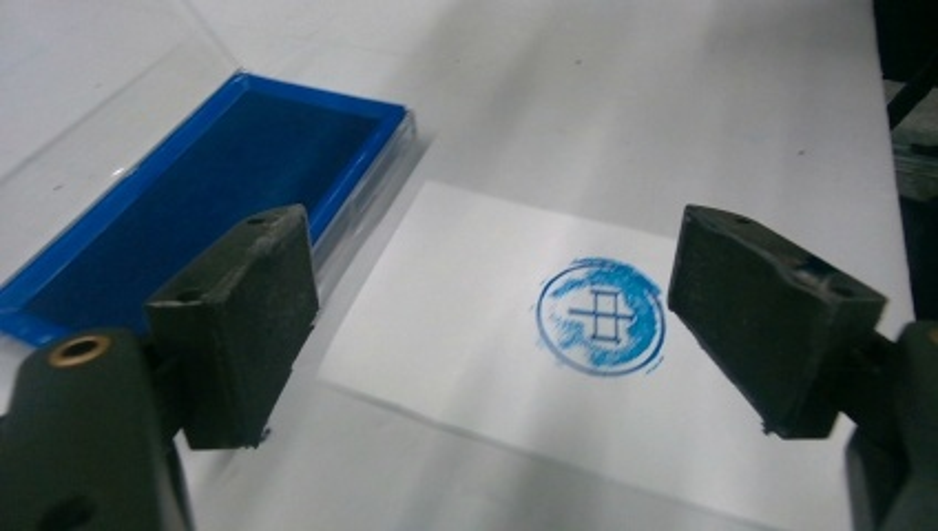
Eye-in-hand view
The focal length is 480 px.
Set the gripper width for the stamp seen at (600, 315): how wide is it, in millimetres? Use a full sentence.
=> A grasp on the stamp seen at (600, 315) requires a jaw opening of about 40 mm.
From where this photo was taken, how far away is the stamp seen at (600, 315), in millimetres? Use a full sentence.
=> In camera coordinates, the stamp seen at (600, 315) has a depth of 153 mm.
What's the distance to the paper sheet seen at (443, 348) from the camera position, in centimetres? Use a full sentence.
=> Looking through the camera, the paper sheet seen at (443, 348) is about 14.9 cm away.
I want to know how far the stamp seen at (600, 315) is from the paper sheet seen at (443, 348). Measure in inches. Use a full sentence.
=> Going straight from the stamp seen at (600, 315) to the paper sheet seen at (443, 348) covers 2.0 in.
